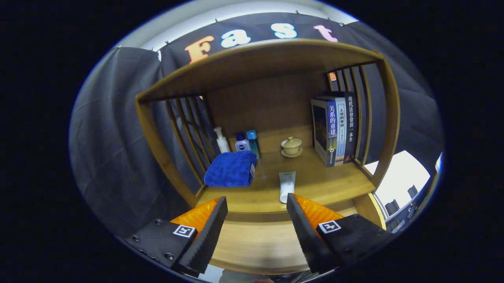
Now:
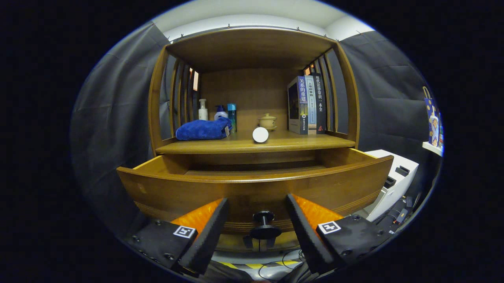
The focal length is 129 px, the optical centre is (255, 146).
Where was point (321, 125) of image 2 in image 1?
[348, 154]
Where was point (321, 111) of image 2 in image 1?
[350, 141]
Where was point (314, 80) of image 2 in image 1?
[347, 104]
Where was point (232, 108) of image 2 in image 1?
[252, 137]
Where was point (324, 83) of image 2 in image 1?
[358, 105]
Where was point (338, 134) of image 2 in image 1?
[365, 171]
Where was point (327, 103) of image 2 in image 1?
[358, 128]
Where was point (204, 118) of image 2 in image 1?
[226, 149]
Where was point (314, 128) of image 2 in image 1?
[341, 159]
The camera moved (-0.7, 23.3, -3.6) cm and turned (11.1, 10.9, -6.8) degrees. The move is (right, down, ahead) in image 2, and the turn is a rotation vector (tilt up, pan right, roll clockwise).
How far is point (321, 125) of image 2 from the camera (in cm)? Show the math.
Match in image 1: (348, 154)
Lens distortion: too large to triangulate
Depth ≈ 43.8 cm
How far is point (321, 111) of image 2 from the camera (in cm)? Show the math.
Match in image 1: (350, 141)
Lens distortion: too large to triangulate
Depth ≈ 42.3 cm
